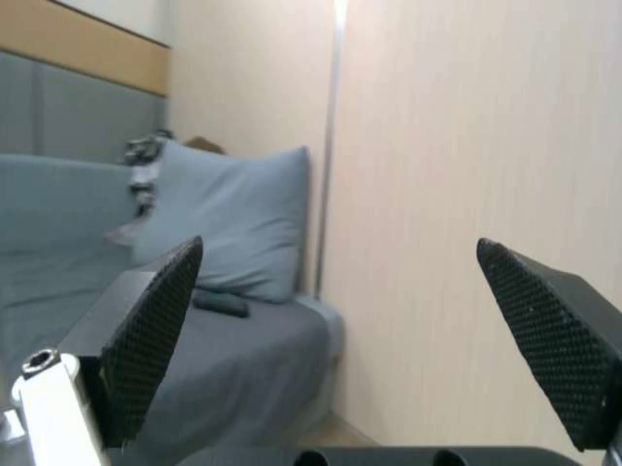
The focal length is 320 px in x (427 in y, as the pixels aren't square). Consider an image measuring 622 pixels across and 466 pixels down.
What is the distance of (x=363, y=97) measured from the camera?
0.933m

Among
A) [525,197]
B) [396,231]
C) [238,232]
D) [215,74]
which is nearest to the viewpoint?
[525,197]

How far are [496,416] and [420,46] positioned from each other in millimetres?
709

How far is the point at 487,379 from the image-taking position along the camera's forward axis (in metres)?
0.745

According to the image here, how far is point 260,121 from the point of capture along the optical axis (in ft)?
4.114

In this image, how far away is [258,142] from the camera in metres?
1.270

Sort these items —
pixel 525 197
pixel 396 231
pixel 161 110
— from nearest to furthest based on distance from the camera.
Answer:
pixel 525 197, pixel 396 231, pixel 161 110

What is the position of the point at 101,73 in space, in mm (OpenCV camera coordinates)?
(-1065, -615, 1581)

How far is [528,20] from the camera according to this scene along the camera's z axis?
0.647 m

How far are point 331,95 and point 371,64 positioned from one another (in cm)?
15.6

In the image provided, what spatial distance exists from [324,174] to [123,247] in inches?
36.19

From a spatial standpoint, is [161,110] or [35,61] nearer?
[35,61]

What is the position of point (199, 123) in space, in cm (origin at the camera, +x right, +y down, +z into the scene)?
(-55.7, -41.8, 156.9)

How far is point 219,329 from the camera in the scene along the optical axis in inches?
31.48

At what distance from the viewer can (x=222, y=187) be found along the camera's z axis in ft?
3.617

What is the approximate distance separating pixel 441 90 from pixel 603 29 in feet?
0.971

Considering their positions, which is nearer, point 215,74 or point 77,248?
point 77,248

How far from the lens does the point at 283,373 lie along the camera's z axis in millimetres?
803

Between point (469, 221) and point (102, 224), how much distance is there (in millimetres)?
1580

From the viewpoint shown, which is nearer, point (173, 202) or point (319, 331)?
point (319, 331)

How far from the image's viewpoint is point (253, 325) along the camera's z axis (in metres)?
0.843

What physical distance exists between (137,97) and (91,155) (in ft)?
1.074

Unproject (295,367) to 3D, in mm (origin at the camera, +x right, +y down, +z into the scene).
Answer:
(-43, 267, 837)
